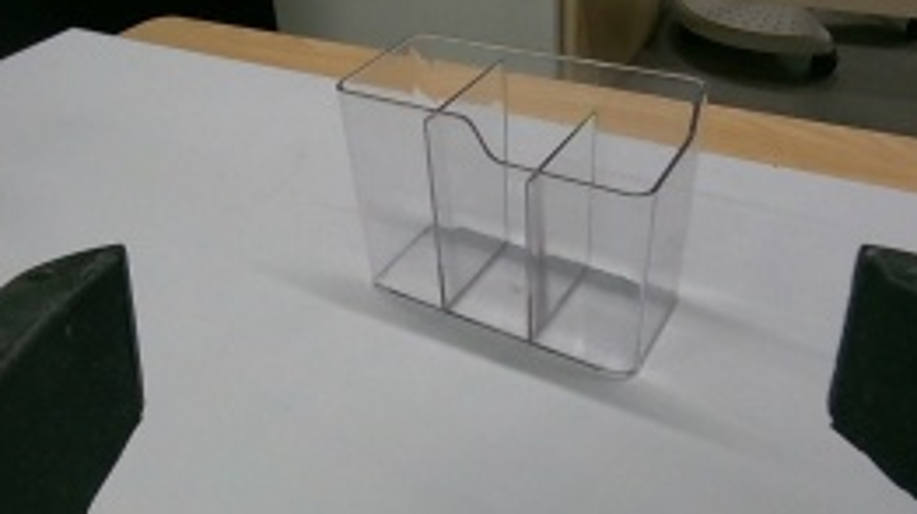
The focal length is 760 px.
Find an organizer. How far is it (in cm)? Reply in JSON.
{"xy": [512, 250], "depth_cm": 28.3}
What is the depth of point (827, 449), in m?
0.26
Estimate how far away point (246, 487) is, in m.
0.27
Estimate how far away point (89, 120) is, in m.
0.53
